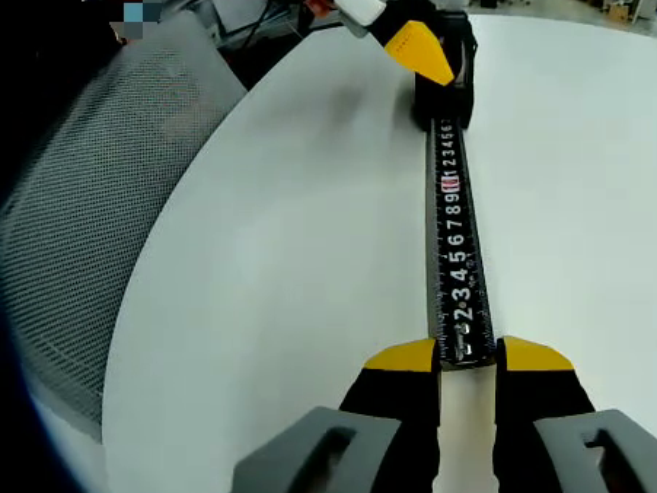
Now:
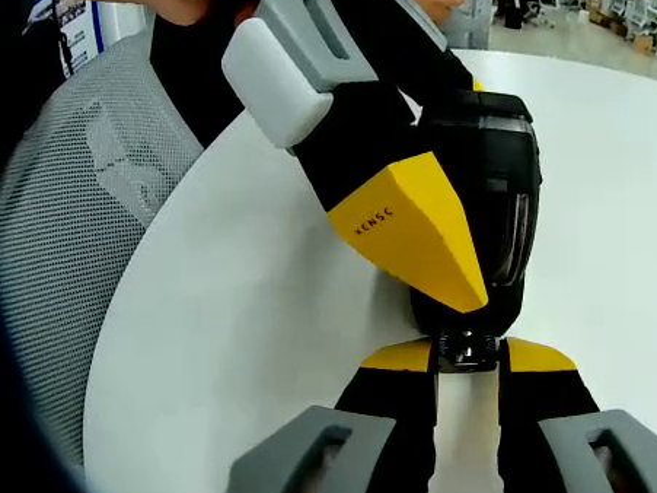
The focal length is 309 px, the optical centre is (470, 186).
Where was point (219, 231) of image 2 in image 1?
[278, 121]
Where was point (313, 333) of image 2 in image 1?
[354, 146]
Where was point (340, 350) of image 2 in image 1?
[371, 151]
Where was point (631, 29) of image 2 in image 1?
[606, 0]
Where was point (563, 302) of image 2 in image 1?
[506, 123]
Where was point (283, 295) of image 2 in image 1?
[332, 136]
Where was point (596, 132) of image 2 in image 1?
[538, 54]
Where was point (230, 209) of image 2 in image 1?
[285, 110]
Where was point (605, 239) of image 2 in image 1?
[536, 100]
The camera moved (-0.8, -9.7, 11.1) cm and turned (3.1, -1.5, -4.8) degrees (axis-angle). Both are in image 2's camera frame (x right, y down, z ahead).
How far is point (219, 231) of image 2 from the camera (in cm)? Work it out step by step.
Same point in image 1: (278, 121)
Lens distortion: too large to triangulate
Estimated depth ~ 15.8 cm
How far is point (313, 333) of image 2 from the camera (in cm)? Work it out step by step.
Same point in image 1: (354, 146)
Lens distortion: too large to triangulate
Estimated depth ~ 12.3 cm
